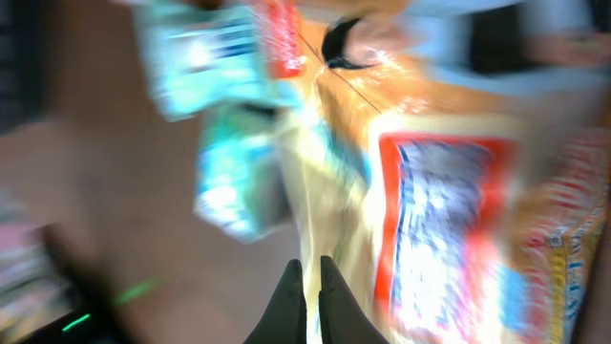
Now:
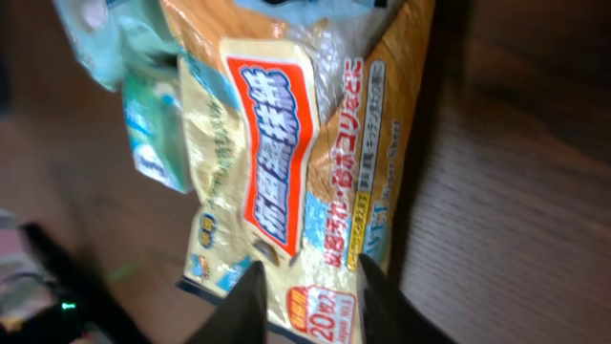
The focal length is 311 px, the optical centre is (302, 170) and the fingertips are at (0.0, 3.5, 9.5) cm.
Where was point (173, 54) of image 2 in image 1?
[269, 107]
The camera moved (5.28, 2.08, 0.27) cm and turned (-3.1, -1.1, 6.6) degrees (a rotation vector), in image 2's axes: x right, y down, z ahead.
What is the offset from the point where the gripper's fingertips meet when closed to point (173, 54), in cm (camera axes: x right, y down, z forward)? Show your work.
Same point in image 1: (269, 107)
Lens distortion: small
With the camera's turn undone = (269, 107) rotated by (3.1, 1.1, -6.6) degrees = (267, 93)
Disparity in x = 267 - 173 = 94 px
Pixels from centre = 267 - 302 = -35 px
Depth = (focal length * move right - pixels from centre * move ahead) / disparity = (311 * 5.28 - (-35) * 0.27) / 94 = (1642.08 - (-9.45)) / 94 = 1651.53 / 94 = 17.6 cm
Right of the camera = (x - centre x) * depth / focal length = (173 - 302) * 17.6 / 311 = -7.3 cm
Down from the camera = (y - centre y) * depth / focal length = (54 - 170) * 17.6 / 311 = -6.6 cm
From the fingertips = (right, down, depth) - fingertips = (-7.3, -6.6, 17.6) - (0.0, 3.5, 9.5) = (-7.3, -10.1, 8.1) cm
Between the fingers? no
